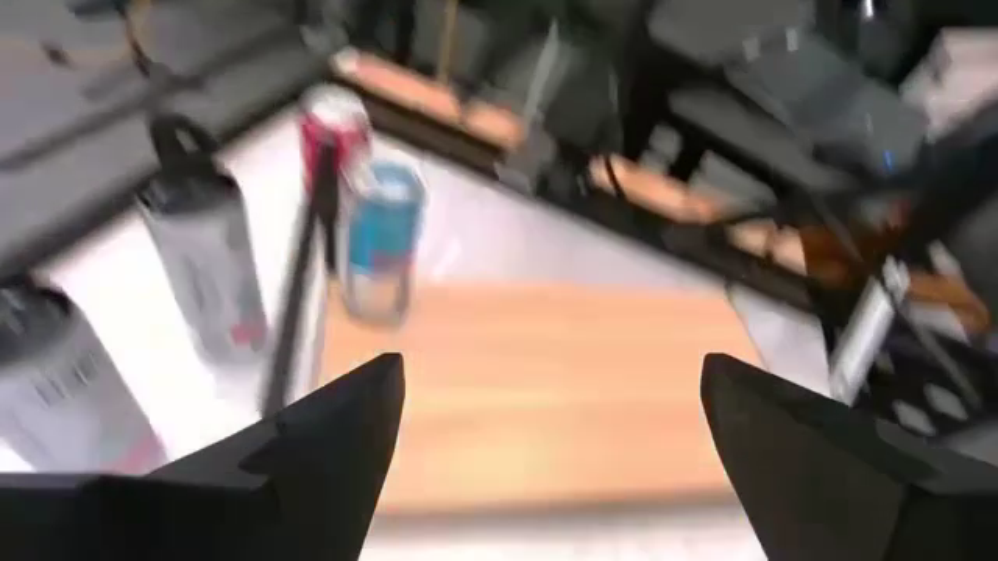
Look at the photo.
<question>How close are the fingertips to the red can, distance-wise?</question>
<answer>Distance is 41.7 cm.</answer>
